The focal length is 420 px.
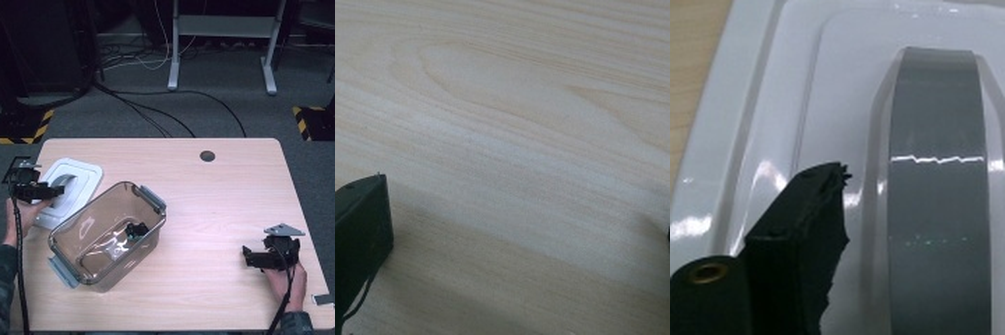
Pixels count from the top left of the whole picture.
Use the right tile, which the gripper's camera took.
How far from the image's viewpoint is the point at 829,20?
178 millimetres

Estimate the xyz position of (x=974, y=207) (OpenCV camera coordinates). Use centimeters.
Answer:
(3.2, 0.9, 9.3)

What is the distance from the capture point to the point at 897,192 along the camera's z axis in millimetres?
97

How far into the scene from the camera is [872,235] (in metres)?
0.136

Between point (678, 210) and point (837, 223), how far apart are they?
68mm

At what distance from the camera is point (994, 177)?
14.6 cm

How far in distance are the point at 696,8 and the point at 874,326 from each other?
14.8 centimetres

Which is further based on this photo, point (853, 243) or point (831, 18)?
point (831, 18)

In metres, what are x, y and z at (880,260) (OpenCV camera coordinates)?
(0.014, 0.029, 0.132)

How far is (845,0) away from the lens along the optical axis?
182 mm

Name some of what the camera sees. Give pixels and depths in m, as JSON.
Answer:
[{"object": "white box lid", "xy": [800, 117], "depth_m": 0.159}, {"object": "grey handle", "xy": [936, 223], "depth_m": 0.094}]

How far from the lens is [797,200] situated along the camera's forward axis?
0.083 metres

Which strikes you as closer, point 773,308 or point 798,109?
point 773,308

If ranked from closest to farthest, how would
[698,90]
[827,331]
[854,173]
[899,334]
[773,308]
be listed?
[773,308] < [899,334] < [827,331] < [854,173] < [698,90]

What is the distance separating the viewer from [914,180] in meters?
0.097

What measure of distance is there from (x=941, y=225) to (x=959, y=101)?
35mm

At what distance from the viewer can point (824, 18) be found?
0.179 m

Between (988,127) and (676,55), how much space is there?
12.5 cm
